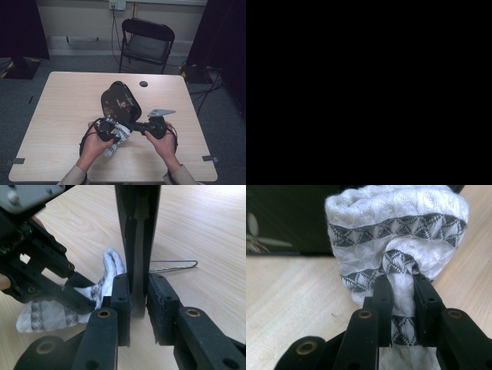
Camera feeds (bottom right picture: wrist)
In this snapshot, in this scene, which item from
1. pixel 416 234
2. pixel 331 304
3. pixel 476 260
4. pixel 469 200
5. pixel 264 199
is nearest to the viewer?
pixel 416 234

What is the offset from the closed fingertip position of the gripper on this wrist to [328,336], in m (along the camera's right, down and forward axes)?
(-0.050, 0.036, 0.014)

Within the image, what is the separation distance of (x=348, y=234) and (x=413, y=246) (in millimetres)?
30

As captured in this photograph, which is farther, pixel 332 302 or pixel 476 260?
pixel 476 260

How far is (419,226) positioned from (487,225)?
0.160 metres

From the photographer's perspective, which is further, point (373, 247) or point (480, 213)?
point (480, 213)

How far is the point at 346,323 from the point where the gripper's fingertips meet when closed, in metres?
0.049

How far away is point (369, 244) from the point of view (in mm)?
74

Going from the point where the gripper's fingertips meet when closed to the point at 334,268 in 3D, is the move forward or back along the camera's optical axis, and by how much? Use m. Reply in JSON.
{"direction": "forward", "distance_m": 0.030}

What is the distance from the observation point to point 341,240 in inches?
2.83

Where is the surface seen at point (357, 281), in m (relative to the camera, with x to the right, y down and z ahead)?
(-0.006, 0.002, 0.087)

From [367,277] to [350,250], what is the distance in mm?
17

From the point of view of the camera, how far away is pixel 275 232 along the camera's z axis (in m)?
0.114

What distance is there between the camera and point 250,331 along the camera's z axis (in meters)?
0.122

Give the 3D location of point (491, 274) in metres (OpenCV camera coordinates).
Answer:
(0.125, -0.004, 0.158)

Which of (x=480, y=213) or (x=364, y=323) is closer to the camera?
(x=364, y=323)

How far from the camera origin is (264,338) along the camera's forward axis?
0.401 ft

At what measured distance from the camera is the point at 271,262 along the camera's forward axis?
0.452 ft

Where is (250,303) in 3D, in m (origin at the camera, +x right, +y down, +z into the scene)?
(-0.085, 0.019, 0.128)

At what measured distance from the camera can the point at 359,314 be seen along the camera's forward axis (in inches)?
2.62

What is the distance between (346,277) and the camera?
88 mm

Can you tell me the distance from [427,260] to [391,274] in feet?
0.066

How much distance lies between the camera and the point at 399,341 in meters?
0.080

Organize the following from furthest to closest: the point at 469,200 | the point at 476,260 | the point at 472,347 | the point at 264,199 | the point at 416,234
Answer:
the point at 469,200 → the point at 476,260 → the point at 264,199 → the point at 416,234 → the point at 472,347

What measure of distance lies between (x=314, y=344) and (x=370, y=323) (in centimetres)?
2.0

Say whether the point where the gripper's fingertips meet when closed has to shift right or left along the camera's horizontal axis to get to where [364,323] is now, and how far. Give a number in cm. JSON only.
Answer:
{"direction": "left", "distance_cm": 2.1}

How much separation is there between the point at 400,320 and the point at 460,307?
0.305 ft
